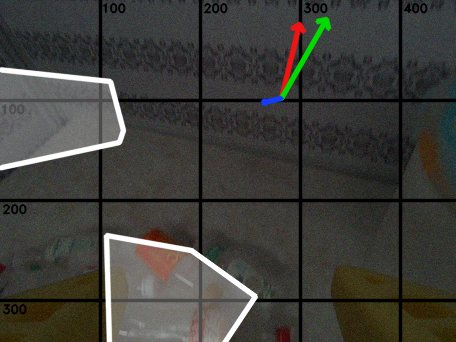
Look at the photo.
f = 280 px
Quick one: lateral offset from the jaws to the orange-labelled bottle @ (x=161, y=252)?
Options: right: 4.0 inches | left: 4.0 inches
left: 4.0 inches
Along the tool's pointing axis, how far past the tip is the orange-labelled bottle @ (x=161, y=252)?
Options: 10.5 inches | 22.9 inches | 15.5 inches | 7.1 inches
10.5 inches
